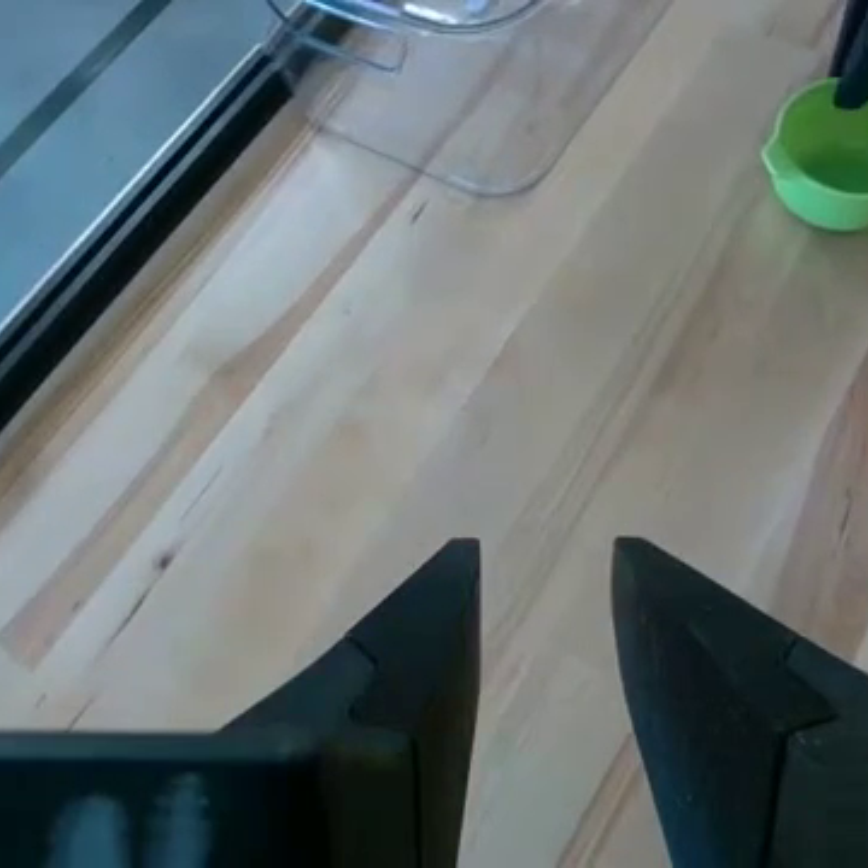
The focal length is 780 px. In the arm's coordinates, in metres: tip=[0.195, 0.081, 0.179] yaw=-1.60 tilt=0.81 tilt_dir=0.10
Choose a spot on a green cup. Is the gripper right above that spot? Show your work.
Green cup: pixel (852, 160)
Where the gripper would land: (585, 722)
Offset right in the picture ≈ 0.132 m
Offset up in the picture ≈ 0.232 m
Picture right, in the arm's axes = (cos(yaw), sin(yaw)) = (cos(-1.60), sin(-1.60)) = (-0.029, -1.000)
Picture up, in the arm's axes = (-sin(yaw), cos(yaw)) = (1.000, -0.029)
Move = offset right × picture right + offset up × picture up = 0.132 × (-0.029, -1.000) + 0.232 × (1.000, -0.029) = (0.228, -0.139) m
Goal = tip + move = (0.195, 0.081) + (0.228, -0.139) = (0.423, -0.058) m
Length of the move = √(0.228² + (-0.139)²) = 0.267 m
Lined up (within 0.02 m)? 0.267 ≥ 0.02, so no
